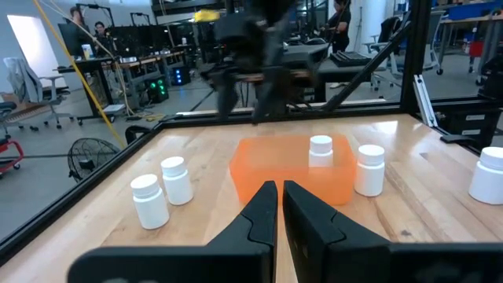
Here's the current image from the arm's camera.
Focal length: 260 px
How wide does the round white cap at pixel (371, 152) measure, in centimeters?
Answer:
3.4 centimeters
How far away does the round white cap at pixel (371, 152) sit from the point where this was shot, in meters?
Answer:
0.367 meters
